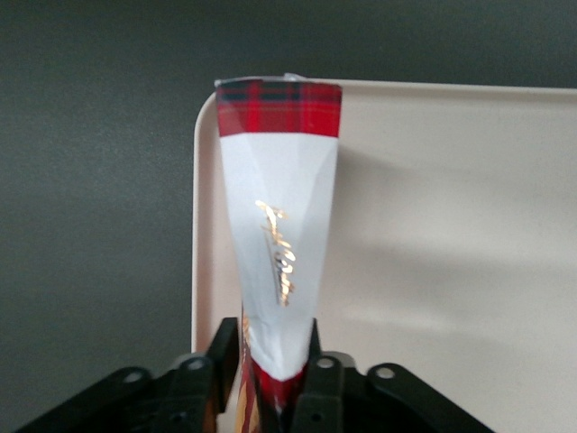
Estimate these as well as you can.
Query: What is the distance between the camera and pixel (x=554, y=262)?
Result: 218 mm
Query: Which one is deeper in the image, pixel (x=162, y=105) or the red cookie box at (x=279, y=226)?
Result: pixel (x=162, y=105)
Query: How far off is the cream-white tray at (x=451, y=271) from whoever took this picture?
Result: 217 mm
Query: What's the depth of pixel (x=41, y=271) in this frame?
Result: 218 mm
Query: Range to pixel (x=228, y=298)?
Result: 219 mm
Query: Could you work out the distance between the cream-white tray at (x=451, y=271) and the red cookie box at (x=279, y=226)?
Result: 153 mm
